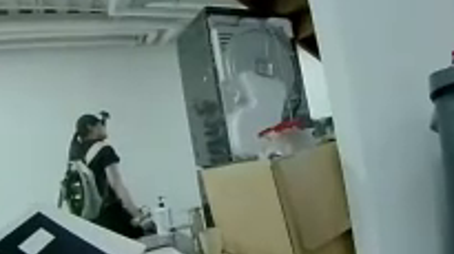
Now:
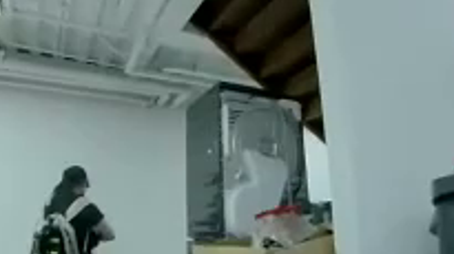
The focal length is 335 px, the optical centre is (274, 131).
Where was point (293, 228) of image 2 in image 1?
[297, 142]
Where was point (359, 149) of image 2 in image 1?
[355, 57]
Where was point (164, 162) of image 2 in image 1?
[162, 100]
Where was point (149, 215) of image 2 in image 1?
[156, 149]
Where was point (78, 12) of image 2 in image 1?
out of view
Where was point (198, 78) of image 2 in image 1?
[183, 9]
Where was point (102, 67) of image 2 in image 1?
[84, 13]
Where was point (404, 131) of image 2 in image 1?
[397, 33]
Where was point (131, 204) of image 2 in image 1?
[137, 141]
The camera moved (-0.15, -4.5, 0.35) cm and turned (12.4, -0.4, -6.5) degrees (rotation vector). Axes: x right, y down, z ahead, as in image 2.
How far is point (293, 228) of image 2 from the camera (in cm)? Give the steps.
Same point in image 1: (297, 142)
Lens distortion: small
With the camera's turn undone = (297, 142) rotated by (-12.4, 0.4, 6.5) degrees = (294, 219)
Disparity in y = 219 - 228 = -9 px, too small to triangulate
Depth by eye ≈ 136.2 cm
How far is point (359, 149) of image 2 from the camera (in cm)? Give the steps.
Same point in image 1: (355, 57)
Lens distortion: small
With the camera's turn undone = (355, 57) rotated by (-12.4, 0.4, 6.5) degrees = (359, 140)
Disparity in y = 140 - 149 = -9 px, too small to triangulate
Depth by eye ≈ 95.6 cm
